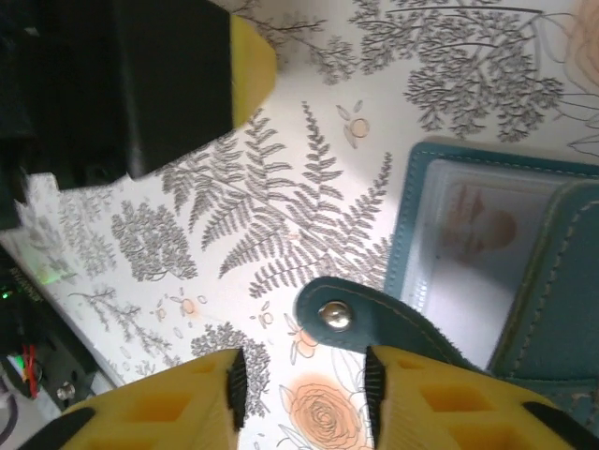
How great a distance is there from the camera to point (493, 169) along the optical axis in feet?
0.40

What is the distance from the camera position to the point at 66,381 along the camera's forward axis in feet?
0.95

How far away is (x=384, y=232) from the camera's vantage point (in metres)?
0.15

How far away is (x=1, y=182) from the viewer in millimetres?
81

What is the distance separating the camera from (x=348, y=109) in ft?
0.49

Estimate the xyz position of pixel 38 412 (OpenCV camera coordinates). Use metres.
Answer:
(-0.255, 0.181, 0.350)

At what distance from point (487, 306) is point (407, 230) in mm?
39

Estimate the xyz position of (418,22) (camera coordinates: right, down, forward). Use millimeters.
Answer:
(42, -73, 131)

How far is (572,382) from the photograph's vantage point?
4.27 inches

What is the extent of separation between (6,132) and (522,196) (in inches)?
5.29

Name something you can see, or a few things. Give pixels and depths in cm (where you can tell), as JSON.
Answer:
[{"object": "teal card holder", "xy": [486, 235], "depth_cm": 12.0}, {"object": "metal snap", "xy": [333, 315]}, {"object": "floral counter", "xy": [280, 206], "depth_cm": 17.4}]

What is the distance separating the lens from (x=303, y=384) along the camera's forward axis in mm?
186

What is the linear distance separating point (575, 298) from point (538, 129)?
0.06 metres

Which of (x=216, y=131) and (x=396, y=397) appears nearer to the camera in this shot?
(x=396, y=397)

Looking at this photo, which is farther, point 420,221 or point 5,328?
point 5,328

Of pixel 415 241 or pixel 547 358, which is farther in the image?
pixel 415 241

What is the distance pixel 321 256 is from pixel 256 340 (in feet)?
0.21

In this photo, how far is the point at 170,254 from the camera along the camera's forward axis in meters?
0.22
